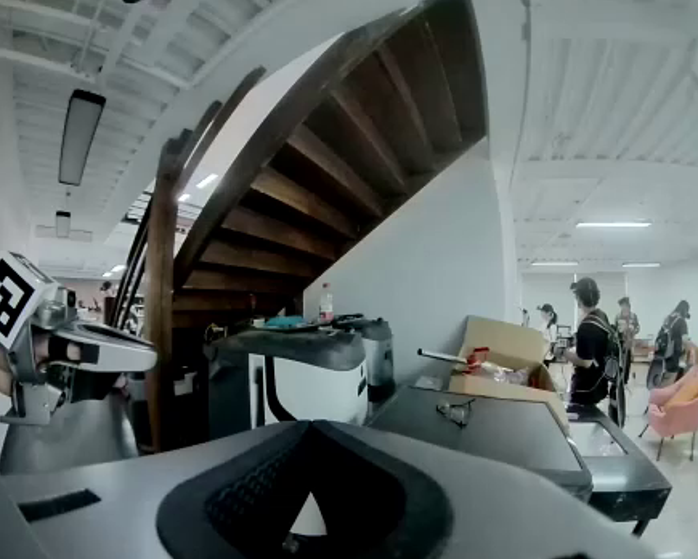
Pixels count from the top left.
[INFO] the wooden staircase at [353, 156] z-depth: 1.42 meters
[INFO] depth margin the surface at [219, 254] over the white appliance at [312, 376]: 0.58 meters
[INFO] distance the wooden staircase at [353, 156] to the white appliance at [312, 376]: 1.27 meters
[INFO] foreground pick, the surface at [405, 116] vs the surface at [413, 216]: the surface at [405, 116]
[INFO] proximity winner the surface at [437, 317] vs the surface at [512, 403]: the surface at [512, 403]
